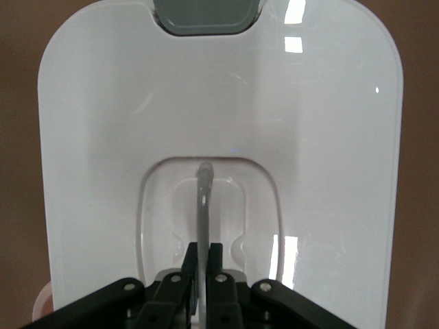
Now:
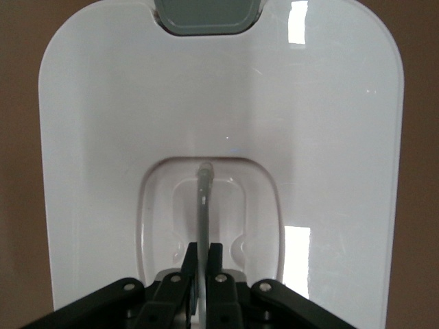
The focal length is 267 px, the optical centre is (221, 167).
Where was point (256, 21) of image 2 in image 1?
moved
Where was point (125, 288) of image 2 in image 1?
on the gripper
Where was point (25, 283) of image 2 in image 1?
out of view
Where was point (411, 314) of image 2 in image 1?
out of view
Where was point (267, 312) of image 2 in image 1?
on the gripper
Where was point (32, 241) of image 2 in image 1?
out of view
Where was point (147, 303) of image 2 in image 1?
on the gripper
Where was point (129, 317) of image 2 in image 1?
on the gripper
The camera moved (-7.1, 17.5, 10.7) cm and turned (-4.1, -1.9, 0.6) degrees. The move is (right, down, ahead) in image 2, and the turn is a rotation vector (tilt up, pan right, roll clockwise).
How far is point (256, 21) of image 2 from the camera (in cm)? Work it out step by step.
Same point in image 1: it moved, so can't triangulate
Depth ~ 15.4 cm
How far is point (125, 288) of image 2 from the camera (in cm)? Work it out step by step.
Same point in image 1: it moves with the camera, so can't triangulate
Depth ~ 10.9 cm
